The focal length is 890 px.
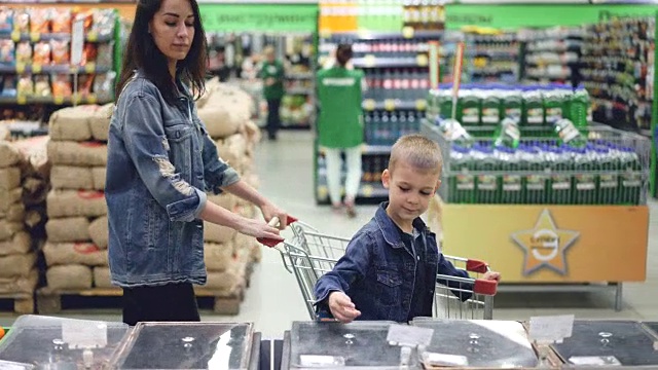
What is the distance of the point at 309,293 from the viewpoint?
332 centimetres

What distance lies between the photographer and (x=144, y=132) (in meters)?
2.72

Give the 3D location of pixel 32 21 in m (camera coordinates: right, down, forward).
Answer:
(-2.86, -1.58, 8.61)

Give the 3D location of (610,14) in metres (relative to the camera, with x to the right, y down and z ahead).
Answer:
(4.97, -3.01, 15.81)

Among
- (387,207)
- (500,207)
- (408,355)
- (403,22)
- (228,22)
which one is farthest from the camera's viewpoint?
(228,22)

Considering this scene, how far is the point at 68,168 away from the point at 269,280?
182 cm

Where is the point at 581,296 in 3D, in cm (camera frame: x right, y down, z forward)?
(177, 78, 626)

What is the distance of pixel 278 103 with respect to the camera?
16.7 meters

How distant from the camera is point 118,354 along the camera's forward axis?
2.01 metres

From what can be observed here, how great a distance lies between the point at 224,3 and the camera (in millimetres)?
16812

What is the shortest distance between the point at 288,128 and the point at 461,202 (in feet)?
42.4

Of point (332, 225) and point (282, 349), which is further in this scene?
point (332, 225)

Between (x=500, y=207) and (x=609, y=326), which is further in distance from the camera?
(x=500, y=207)

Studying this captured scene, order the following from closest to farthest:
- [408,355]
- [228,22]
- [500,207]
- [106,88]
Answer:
[408,355] < [500,207] < [106,88] < [228,22]

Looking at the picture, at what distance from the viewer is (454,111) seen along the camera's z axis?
20.3 ft

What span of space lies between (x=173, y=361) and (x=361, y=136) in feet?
24.1

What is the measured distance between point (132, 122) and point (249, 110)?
183 inches

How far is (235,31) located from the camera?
17.4 m

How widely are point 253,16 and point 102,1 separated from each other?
4393 millimetres

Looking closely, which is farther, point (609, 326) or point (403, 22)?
point (403, 22)

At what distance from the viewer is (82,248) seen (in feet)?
18.1

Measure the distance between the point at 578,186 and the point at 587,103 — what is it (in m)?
1.20

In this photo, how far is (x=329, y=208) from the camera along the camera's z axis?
32.0 feet
